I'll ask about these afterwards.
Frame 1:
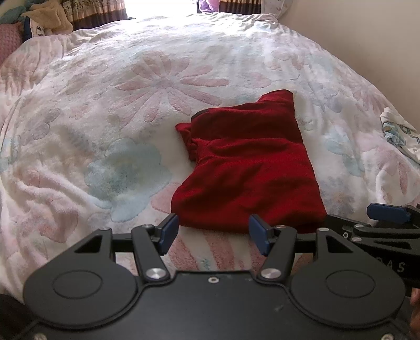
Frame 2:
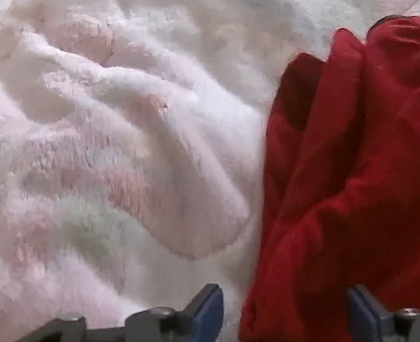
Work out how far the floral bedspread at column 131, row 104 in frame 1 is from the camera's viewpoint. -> 415 mm
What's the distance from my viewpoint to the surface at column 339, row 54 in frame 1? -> 1114 mm
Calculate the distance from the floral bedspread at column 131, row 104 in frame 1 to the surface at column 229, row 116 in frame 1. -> 240 mm
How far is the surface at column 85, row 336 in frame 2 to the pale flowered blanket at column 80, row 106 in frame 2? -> 190 mm
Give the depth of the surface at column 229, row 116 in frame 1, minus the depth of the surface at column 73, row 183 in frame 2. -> 118 mm
